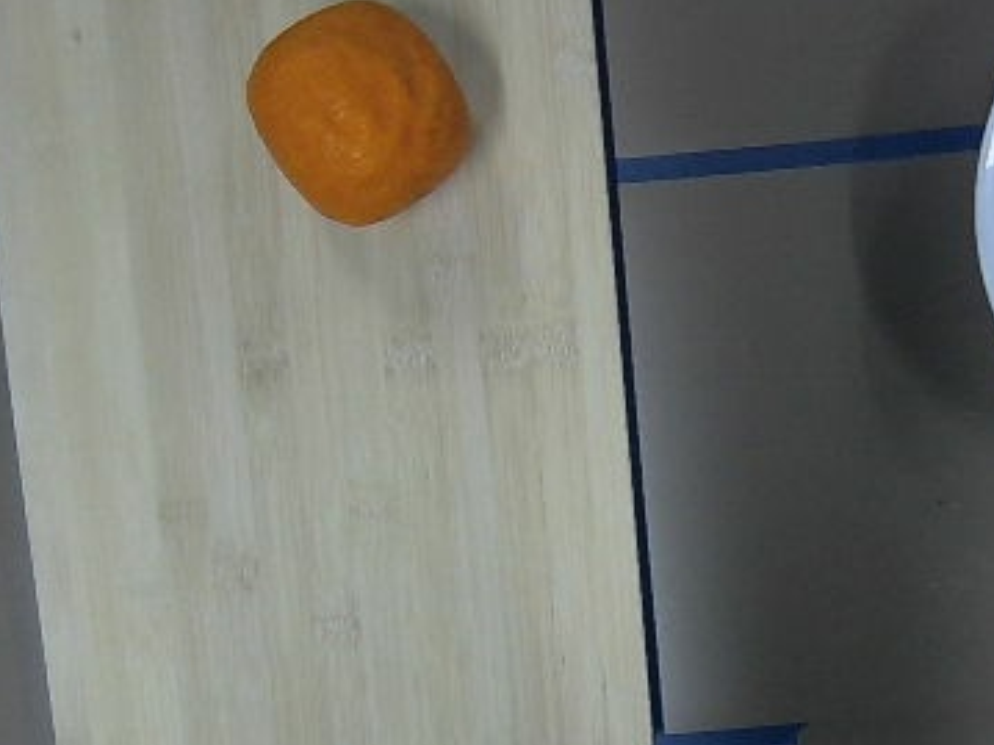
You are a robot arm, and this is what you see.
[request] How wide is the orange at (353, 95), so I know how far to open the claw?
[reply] The orange at (353, 95): about 68mm.
